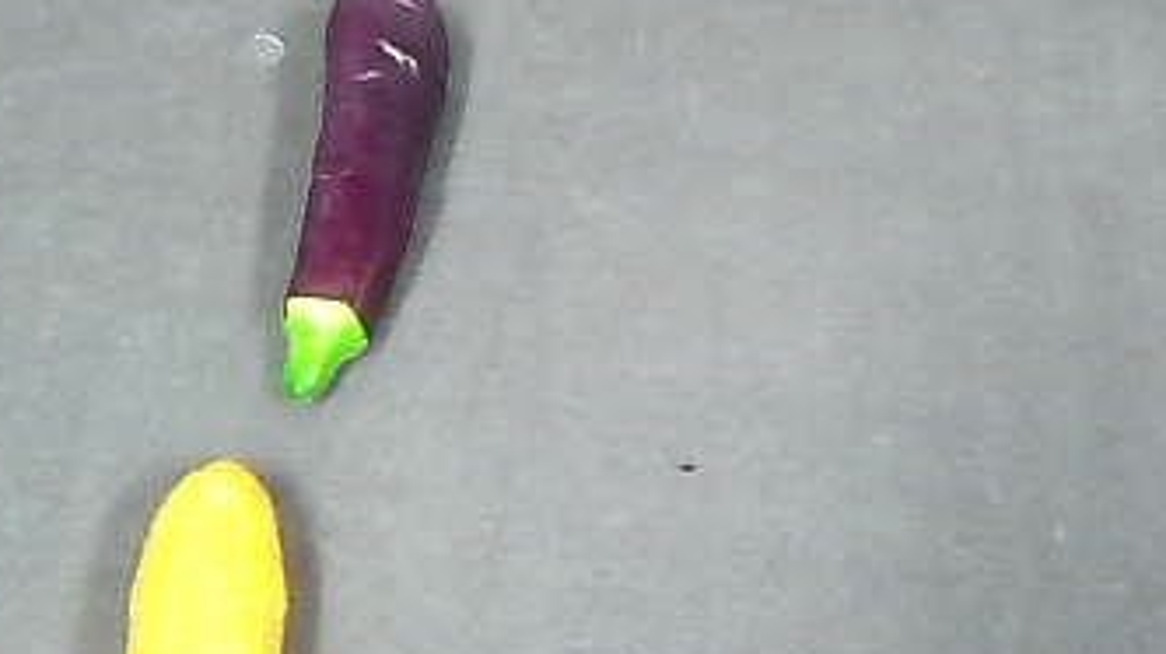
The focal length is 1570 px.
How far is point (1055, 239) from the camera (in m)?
0.578
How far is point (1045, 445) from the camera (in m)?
0.531
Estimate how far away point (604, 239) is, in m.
0.552
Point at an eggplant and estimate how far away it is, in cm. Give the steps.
Position in the image: (383, 33)
Edges: (313, 183), (417, 198)
Size in the image = √((417 − 313)² + (198 − 183)²) = 105 px
Physical size ≈ 3.4 cm
Distance = focal length × physical size / size in the image = 1570 × 3.4 / 105 = 50.8 cm
